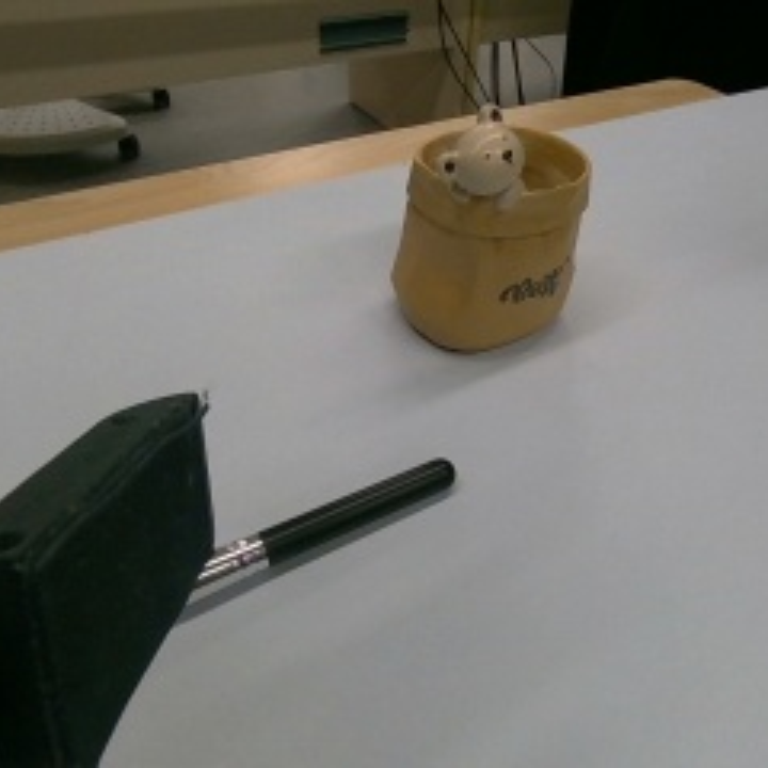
For the small tan pouch-shaped ceramic cup, the width is 75 mm.
Between the small tan pouch-shaped ceramic cup and the silver ferrule, the lens is nearest to the silver ferrule.
